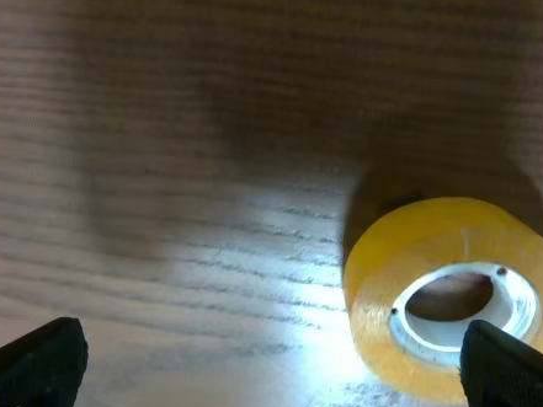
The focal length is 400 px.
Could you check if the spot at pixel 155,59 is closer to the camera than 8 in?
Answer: yes
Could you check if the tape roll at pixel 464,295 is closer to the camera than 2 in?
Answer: no
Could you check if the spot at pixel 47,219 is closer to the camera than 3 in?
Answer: no
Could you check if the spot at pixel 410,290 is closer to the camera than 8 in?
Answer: yes
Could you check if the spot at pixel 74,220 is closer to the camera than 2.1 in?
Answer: no
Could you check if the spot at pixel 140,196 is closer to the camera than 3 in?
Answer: no
